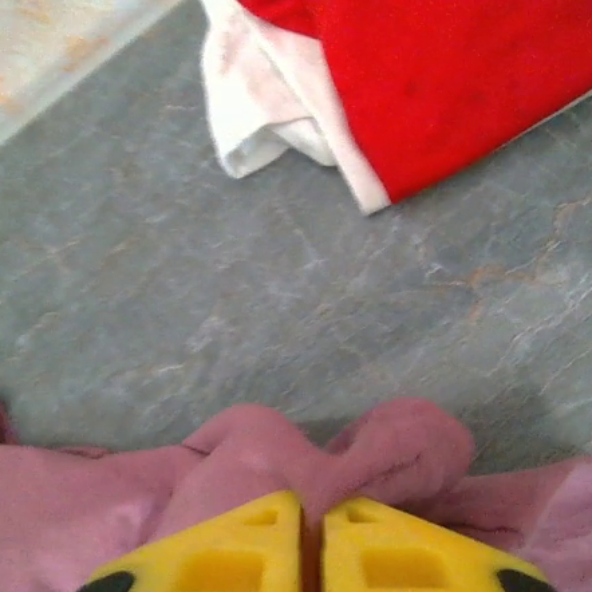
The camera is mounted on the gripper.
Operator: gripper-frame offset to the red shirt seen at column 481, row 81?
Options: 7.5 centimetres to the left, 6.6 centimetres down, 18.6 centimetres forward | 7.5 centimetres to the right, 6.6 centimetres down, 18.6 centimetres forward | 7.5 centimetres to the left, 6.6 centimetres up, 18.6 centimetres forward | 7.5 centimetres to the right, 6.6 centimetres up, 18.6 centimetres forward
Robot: 7.5 centimetres to the right, 6.6 centimetres up, 18.6 centimetres forward
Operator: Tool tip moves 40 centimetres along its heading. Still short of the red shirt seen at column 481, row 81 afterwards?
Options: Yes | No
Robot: No
